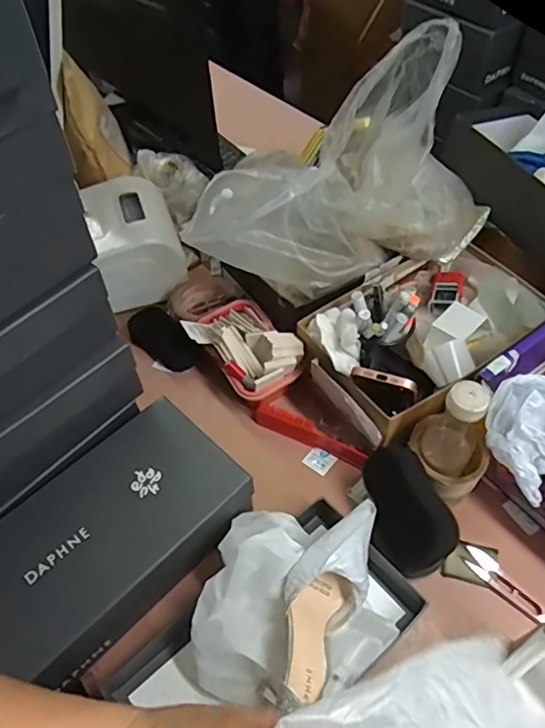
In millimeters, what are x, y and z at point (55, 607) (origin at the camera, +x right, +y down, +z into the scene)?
(-209, 234, 527)

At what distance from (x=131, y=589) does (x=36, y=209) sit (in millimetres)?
364

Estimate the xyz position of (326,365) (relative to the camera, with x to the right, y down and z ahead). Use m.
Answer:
(0.066, 0.001, 0.663)

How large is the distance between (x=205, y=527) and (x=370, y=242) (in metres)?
0.458

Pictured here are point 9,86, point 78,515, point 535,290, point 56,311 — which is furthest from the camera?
point 535,290

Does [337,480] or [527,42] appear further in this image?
[527,42]

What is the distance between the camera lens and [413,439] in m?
0.642

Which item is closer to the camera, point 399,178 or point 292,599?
point 292,599

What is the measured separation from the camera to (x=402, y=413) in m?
0.630

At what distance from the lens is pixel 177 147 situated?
3.159 feet

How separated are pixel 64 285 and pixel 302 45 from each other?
1913 millimetres

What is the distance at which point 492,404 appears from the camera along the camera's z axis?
54.7 cm

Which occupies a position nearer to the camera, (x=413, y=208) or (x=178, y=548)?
(x=178, y=548)

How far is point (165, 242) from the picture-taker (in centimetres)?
82.9

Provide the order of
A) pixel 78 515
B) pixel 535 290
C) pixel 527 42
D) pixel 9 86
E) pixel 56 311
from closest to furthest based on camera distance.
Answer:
pixel 9 86 < pixel 56 311 < pixel 78 515 < pixel 535 290 < pixel 527 42

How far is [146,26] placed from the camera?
37.37 inches

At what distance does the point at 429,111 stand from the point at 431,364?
300mm

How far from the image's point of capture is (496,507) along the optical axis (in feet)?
2.196

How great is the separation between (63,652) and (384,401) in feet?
1.405

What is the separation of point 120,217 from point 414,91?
1.476 ft

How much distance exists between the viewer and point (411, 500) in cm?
61.0

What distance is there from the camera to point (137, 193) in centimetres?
85.0

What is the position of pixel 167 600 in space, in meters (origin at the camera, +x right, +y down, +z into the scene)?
(-0.119, 0.268, 0.618)
